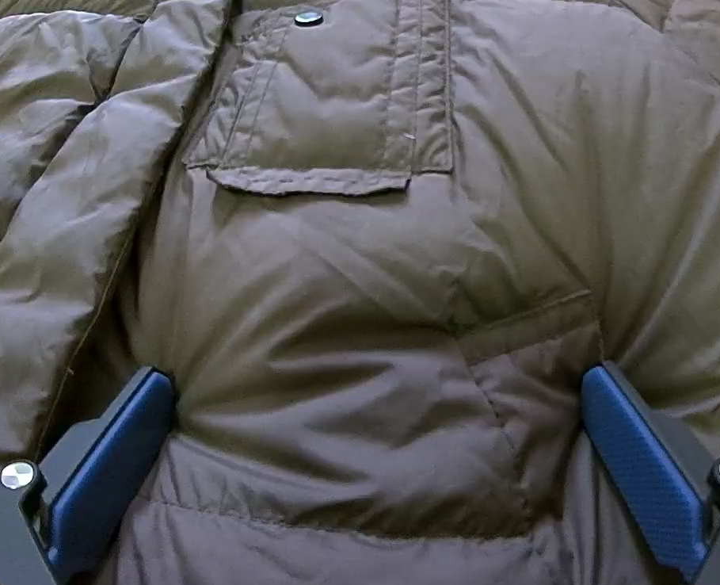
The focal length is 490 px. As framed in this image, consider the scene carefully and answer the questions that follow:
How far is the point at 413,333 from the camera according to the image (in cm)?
11.0

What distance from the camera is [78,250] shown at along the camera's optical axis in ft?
0.377

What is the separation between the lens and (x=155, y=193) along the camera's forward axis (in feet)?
0.442

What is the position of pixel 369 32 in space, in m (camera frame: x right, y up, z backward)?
(0.003, 0.088, -0.150)

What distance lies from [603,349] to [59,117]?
0.616 ft

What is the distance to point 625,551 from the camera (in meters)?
0.084

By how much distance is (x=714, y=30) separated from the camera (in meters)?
0.137

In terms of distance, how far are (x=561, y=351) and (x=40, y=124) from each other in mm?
181

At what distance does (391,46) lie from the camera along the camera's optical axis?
5.74 inches

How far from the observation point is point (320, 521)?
0.093 m

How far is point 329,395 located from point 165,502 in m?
0.045

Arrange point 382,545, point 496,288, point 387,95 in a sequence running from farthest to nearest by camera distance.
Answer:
point 387,95, point 496,288, point 382,545

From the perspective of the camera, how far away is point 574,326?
109mm

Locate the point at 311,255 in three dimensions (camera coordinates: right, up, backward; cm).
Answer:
(-1.2, 0.9, -11.7)

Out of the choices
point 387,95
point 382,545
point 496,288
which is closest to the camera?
point 382,545

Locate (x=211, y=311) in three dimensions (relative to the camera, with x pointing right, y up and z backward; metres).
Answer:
(-0.036, -0.005, -0.116)

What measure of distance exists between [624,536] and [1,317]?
156mm

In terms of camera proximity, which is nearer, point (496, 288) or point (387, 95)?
point (496, 288)

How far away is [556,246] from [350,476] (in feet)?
0.234

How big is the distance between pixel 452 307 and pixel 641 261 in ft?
0.165

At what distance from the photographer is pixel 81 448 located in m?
0.084

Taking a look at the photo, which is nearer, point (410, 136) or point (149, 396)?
point (149, 396)
